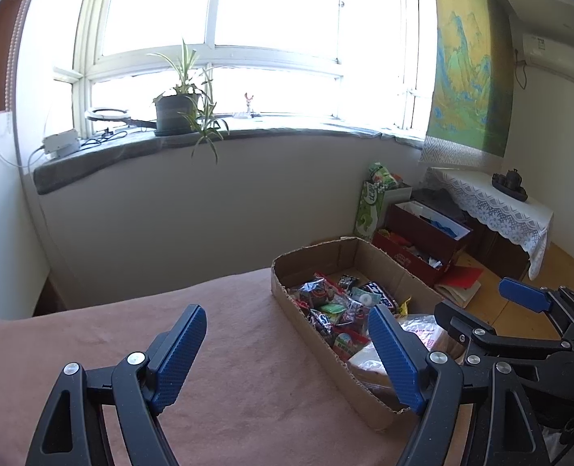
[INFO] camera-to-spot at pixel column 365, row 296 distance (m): 0.337
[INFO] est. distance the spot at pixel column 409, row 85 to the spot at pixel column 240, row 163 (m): 1.890
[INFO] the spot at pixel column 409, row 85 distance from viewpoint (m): 1.691
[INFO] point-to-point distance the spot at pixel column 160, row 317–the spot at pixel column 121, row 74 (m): 1.330
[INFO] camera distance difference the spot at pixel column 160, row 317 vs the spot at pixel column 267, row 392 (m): 0.078
